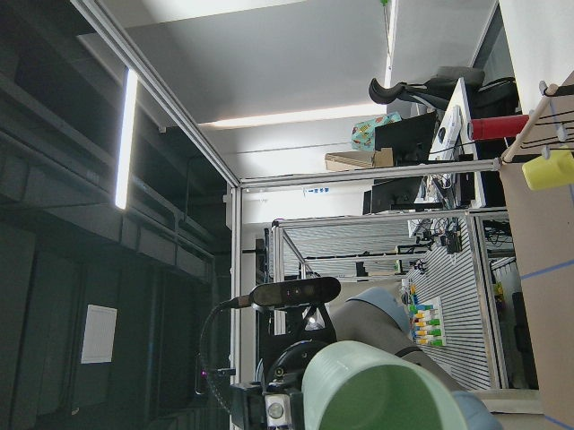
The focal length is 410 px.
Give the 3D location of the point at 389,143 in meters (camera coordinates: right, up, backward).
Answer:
(0.566, 0.386, -2.288)

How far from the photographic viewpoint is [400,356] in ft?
1.392

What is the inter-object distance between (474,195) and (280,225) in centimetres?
99.7

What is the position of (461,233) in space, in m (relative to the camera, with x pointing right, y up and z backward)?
(0.880, -0.100, -2.092)

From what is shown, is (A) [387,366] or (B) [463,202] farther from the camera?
(B) [463,202]

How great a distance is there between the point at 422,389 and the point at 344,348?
1.90 inches

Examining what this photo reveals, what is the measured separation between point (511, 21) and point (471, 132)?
493mm

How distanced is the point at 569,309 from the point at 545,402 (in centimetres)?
35.9

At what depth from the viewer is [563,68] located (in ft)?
3.765

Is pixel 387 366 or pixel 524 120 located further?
pixel 524 120

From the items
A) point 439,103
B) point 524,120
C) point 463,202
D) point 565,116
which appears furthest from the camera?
point 439,103

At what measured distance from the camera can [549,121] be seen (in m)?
0.904

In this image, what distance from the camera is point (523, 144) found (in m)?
0.873

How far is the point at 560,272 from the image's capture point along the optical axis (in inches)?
40.94

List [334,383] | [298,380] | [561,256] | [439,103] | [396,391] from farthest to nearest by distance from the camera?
[439,103] > [561,256] > [298,380] > [396,391] > [334,383]

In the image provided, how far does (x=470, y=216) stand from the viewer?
77.88 inches

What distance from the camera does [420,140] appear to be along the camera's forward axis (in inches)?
89.04

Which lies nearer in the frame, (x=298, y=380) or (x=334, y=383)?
(x=334, y=383)

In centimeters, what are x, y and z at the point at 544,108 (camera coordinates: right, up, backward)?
(44.8, 18.3, -71.8)

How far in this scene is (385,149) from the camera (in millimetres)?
2273

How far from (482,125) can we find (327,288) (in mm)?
1113

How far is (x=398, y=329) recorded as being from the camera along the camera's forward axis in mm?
472

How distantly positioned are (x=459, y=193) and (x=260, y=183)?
1127 millimetres
